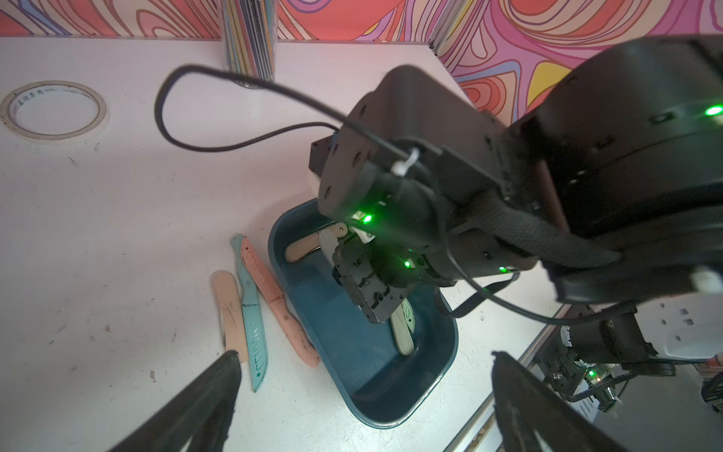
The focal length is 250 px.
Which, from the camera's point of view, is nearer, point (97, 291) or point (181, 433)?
point (181, 433)

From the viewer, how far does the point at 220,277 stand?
0.966 feet

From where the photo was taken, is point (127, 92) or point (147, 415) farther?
point (127, 92)

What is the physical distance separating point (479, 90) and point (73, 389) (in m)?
0.94

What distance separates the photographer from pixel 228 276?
0.976 feet

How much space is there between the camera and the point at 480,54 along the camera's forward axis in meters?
0.71

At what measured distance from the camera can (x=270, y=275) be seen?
308 millimetres

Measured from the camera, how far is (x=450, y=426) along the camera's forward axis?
31.7 cm

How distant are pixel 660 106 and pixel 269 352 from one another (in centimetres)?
33.4

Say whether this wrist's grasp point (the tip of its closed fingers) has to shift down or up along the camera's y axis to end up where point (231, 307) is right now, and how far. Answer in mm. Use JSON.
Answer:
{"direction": "down", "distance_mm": 40}

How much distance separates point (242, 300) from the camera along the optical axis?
11.54 inches

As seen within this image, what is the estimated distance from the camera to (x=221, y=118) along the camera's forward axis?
1.290 ft

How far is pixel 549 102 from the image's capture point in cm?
11.6

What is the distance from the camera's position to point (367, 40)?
2.217 ft

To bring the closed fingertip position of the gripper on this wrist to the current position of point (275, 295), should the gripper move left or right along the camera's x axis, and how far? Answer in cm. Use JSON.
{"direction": "left", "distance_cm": 10.4}

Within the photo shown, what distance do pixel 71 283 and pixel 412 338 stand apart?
1.246 feet

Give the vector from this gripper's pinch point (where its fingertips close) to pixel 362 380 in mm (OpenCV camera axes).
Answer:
(1, 127, 207)

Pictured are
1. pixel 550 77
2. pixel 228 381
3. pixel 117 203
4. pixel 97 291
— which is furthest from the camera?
pixel 550 77

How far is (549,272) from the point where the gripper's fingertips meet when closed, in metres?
0.09

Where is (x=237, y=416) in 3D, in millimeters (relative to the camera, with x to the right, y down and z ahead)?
(-124, 182, 253)

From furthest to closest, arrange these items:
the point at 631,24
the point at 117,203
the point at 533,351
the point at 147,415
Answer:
the point at 631,24 > the point at 533,351 > the point at 117,203 > the point at 147,415

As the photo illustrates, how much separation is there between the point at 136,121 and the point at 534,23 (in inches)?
32.17

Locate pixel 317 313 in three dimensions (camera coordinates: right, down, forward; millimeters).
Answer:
(-55, 108, 316)

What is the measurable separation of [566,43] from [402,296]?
0.69 meters

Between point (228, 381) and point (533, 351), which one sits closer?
point (228, 381)

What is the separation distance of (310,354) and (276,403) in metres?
0.05

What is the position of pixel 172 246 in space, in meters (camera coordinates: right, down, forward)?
(-0.222, 0.027, 0.296)
